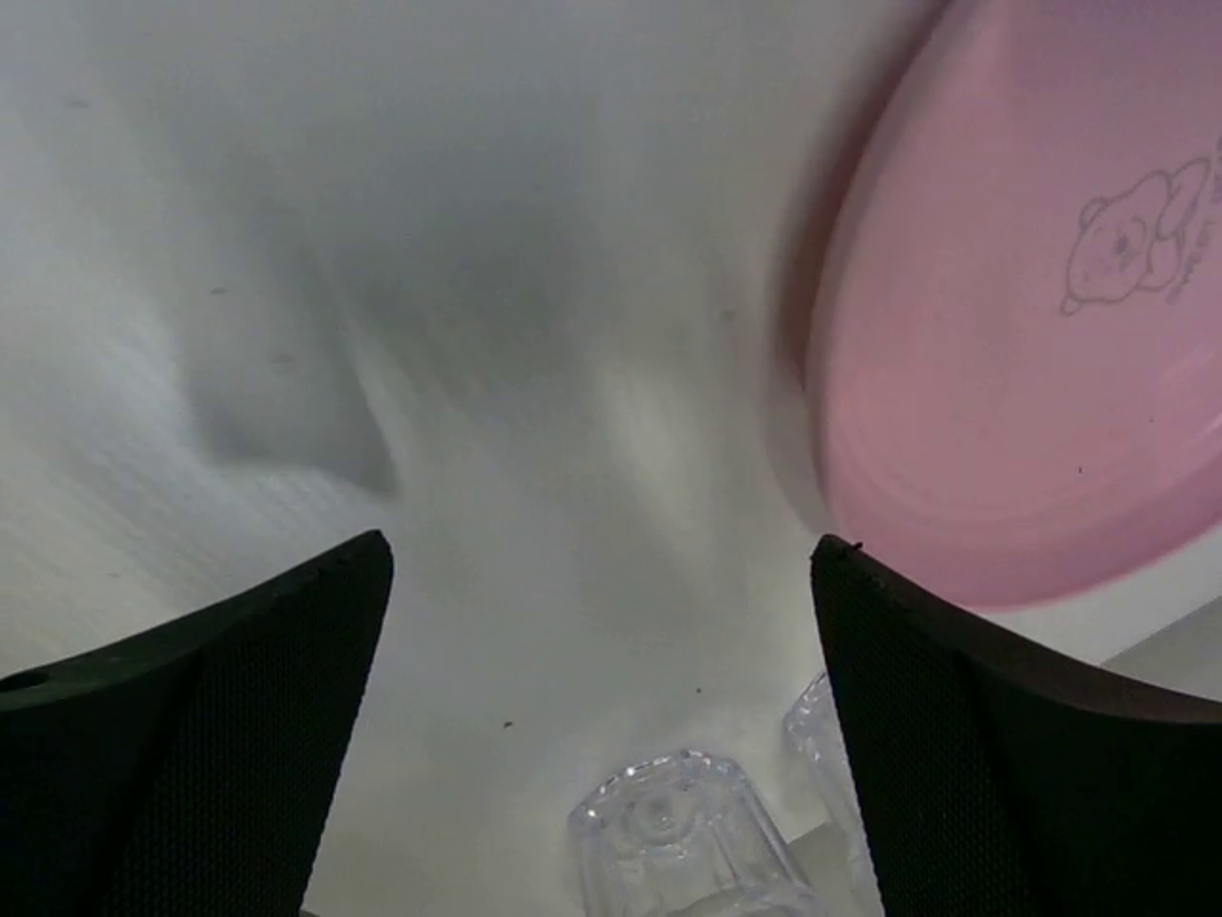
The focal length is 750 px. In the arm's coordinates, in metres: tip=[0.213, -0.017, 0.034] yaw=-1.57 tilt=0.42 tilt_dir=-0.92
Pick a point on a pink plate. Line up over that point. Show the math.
Pink plate: pixel (1016, 367)
Where the gripper would land: (565, 475)
Offset right in the image ≈ 0.119 m
Offset up in the image ≈ 0.008 m
Image right, in the arm's axes = (cos(yaw), sin(yaw)) = (cos(-1.57), sin(-1.57)) = (0.001, -1.000)
Image up, in the arm's axes = (-sin(yaw), cos(yaw)) = (1.000, 0.001)
Move = offset right × image right + offset up × image up = 0.119 × (0.001, -1.000) + 0.008 × (1.000, 0.001) = (0.008, -0.119) m
Target = tip + move = (0.213, -0.017) + (0.008, -0.119) = (0.221, -0.136) m
Distance to move = √(0.008² + (-0.119)²) = 0.119 m
Already lined up (within 0.02 m)? 0.119 ≥ 0.02, so no
